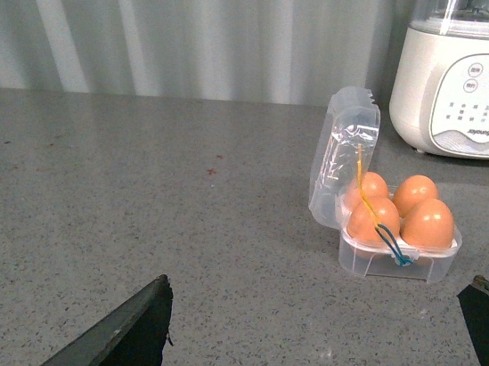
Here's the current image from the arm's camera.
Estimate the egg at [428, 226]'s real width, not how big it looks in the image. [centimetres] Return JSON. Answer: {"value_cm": 3.8}
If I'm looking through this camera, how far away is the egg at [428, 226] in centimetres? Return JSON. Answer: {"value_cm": 27.6}
